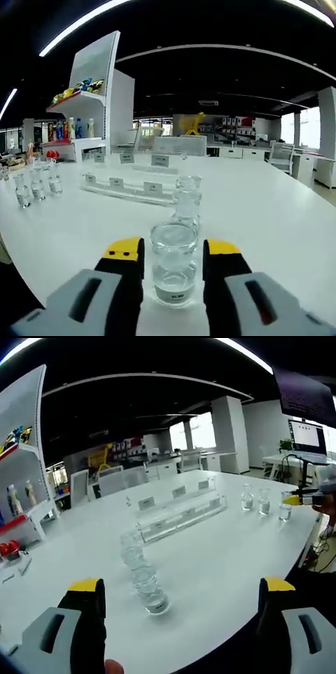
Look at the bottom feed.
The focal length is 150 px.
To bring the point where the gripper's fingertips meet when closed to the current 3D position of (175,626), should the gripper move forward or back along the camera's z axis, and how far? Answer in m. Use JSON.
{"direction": "forward", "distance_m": 0.056}

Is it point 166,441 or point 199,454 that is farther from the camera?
point 166,441

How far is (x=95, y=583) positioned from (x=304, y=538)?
0.463 meters

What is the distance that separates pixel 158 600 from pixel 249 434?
5.759 meters

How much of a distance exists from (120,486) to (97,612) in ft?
4.165

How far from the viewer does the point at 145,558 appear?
0.366 meters

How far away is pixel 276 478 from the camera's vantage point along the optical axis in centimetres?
184.0

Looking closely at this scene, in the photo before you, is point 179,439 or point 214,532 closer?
point 214,532

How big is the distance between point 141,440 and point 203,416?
2.598 m

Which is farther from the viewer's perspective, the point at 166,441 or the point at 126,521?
the point at 166,441

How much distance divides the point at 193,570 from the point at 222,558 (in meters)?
0.072

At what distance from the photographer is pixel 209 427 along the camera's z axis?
4796 millimetres

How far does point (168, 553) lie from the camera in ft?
1.207

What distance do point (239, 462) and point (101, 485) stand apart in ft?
13.608

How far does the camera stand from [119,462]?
544.0 cm

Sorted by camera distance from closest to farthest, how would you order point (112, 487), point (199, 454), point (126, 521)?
point (126, 521), point (112, 487), point (199, 454)

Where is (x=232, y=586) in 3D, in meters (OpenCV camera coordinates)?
(0.118, 0.152, 0.231)

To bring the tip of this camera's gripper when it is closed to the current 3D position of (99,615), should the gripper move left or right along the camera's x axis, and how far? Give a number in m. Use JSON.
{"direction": "left", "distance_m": 0.049}

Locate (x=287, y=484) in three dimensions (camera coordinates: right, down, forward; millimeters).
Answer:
(709, -134, 670)

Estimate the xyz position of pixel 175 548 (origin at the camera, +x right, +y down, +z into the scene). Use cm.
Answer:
(1.8, 11.2, 38.1)

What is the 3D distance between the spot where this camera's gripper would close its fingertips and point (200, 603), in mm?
156

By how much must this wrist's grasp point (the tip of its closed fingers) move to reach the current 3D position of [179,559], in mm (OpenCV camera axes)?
(16, 75, 215)

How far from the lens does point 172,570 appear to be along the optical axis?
1.008 feet

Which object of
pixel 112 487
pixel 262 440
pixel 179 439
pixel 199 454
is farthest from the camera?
pixel 179 439

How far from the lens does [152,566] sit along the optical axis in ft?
1.086

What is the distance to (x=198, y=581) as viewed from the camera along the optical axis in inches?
10.41

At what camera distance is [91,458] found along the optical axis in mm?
2430
